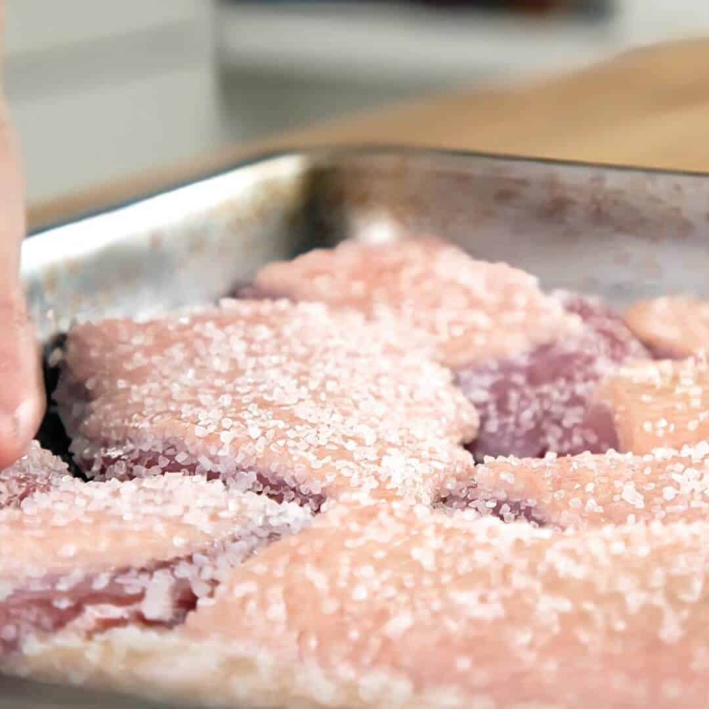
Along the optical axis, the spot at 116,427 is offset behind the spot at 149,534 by 3 in.
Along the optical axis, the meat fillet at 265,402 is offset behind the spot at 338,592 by 3 in.
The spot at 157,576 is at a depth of 16 in.
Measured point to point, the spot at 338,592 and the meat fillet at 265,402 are 4 in apart.
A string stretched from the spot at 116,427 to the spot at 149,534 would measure 3 in.
